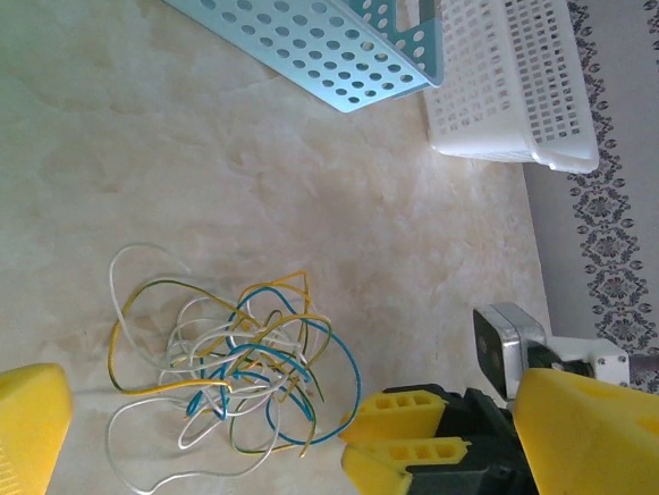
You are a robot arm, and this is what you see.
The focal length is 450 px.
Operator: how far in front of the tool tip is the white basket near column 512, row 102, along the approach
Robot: 31.3 centimetres
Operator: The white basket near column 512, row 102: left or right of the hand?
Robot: right
